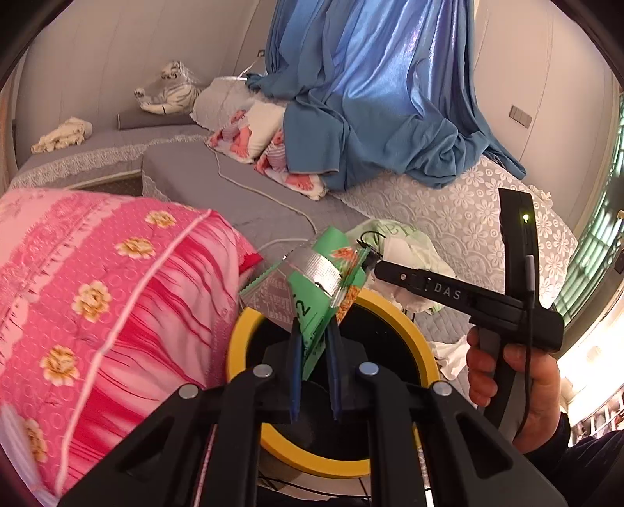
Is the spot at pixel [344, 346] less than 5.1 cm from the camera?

no

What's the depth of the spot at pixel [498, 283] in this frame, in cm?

69.6

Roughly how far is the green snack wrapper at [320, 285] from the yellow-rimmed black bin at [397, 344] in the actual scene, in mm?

276

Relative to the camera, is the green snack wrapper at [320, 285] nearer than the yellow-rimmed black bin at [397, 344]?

yes

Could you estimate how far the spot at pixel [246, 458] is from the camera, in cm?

4.1

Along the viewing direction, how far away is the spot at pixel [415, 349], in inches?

12.2

